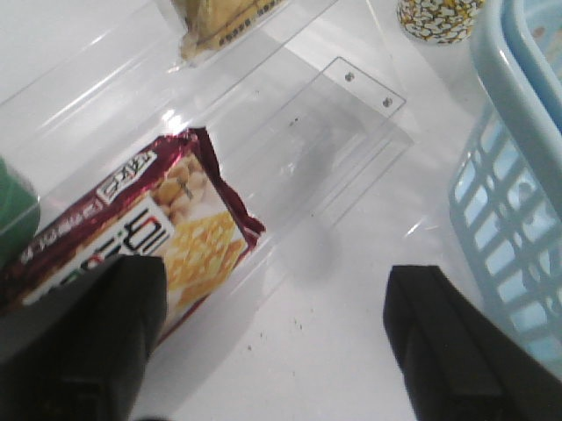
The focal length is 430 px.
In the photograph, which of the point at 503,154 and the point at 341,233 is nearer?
the point at 503,154

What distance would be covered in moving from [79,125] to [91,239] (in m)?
0.226

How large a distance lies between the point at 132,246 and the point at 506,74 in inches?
8.22

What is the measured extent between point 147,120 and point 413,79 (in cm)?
26.0

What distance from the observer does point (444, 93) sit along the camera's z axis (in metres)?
0.414

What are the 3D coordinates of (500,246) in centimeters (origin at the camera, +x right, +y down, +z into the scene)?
(14.2, 3.6, 28.1)

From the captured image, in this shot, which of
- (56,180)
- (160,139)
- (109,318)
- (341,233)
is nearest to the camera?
(109,318)

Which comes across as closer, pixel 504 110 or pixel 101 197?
pixel 504 110

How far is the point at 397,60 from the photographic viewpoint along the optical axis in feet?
1.427

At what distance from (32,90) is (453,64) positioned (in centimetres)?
42.1

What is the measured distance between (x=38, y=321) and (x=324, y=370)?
0.872 ft

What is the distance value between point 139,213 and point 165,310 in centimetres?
14.0

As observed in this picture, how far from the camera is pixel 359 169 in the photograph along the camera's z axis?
382mm

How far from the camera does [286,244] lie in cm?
35.3

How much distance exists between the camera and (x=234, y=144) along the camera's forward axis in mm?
398

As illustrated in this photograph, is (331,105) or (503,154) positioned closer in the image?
(503,154)

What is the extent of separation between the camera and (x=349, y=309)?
328 mm

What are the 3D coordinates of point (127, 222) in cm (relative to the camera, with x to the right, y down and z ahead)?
(-8.4, 1.7, 23.6)

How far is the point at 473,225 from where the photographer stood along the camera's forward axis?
12.38 inches

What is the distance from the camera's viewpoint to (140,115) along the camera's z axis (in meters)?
0.417

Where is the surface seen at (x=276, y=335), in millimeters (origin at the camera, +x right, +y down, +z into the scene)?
(-4, 108, 322)

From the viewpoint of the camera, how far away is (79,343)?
0.078m

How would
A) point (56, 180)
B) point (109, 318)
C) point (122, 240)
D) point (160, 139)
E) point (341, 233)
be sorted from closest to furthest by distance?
point (109, 318) → point (122, 240) → point (160, 139) → point (341, 233) → point (56, 180)
